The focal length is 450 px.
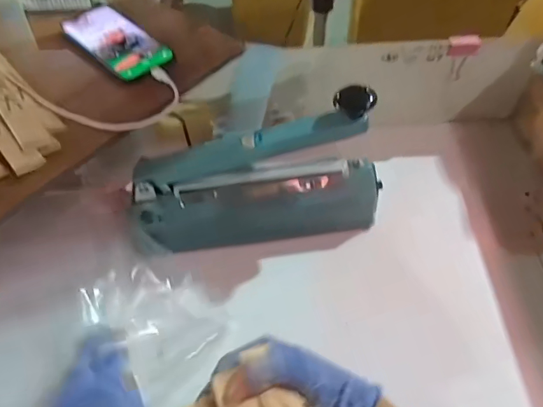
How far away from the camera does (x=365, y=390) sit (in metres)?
0.352

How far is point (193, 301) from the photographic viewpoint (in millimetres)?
518

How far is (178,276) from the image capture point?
0.519 meters

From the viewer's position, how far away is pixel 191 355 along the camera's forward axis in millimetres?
503

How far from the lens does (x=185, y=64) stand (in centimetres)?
57.6

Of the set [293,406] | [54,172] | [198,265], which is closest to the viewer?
[293,406]

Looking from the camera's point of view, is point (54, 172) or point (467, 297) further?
point (467, 297)

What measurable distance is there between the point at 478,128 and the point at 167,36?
491 millimetres

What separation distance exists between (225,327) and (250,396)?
18.6 centimetres

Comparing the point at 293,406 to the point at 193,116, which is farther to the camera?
the point at 193,116

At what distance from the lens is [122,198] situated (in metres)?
0.580

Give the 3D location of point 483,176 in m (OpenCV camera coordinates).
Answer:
(0.318, -0.041, 0.674)

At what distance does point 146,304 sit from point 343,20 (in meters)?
1.482

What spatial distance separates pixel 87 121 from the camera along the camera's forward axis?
506mm

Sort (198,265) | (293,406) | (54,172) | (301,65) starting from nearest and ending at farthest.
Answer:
(293,406) → (54,172) → (198,265) → (301,65)

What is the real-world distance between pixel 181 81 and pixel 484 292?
0.454m

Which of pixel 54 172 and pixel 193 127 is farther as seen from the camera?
pixel 193 127

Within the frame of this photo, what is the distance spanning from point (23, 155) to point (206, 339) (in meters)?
0.276

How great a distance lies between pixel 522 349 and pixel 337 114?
1.118 ft

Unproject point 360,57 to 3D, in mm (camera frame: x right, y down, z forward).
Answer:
(128, -210, 647)

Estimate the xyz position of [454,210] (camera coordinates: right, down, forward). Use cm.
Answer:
(25.4, 1.0, 62.1)

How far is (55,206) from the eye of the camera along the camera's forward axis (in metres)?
0.580

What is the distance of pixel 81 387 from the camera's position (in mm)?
383
